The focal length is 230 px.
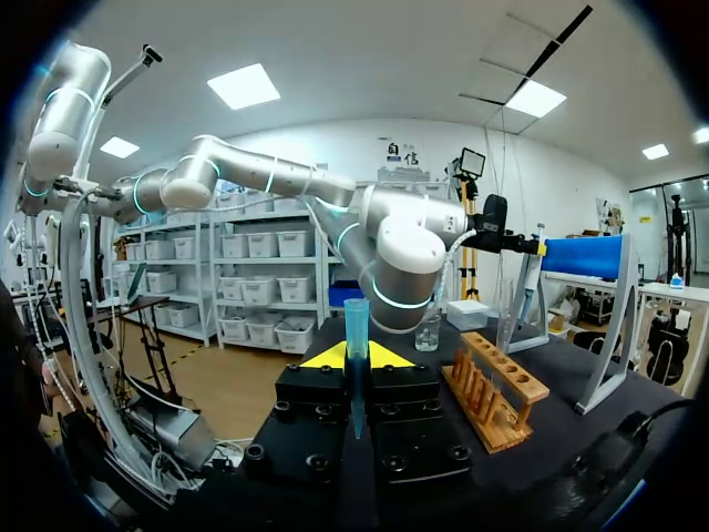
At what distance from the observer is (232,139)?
8.479 feet

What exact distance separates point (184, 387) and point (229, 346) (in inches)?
35.87

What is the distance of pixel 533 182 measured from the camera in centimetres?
240.9

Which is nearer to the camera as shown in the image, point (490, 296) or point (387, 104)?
point (387, 104)

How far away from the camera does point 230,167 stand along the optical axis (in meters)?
0.478

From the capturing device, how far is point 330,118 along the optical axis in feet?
8.118

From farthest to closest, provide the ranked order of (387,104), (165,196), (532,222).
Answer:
(532,222), (387,104), (165,196)

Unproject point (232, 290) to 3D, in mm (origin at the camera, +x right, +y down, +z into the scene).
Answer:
(-1264, 319, 2069)

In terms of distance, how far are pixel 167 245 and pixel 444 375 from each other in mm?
3159

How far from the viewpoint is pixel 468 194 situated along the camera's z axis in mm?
1991

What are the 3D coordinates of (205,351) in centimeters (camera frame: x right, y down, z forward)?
(-159.0, 96.2, 189.8)

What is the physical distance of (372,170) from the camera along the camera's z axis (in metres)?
2.496

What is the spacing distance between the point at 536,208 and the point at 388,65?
8.241 feet

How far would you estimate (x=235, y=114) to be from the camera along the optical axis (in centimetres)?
209.9

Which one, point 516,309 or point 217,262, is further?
point 217,262

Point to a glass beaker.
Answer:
(427, 330)

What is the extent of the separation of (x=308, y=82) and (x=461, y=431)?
8.390 ft

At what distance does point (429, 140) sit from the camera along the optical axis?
2463 millimetres
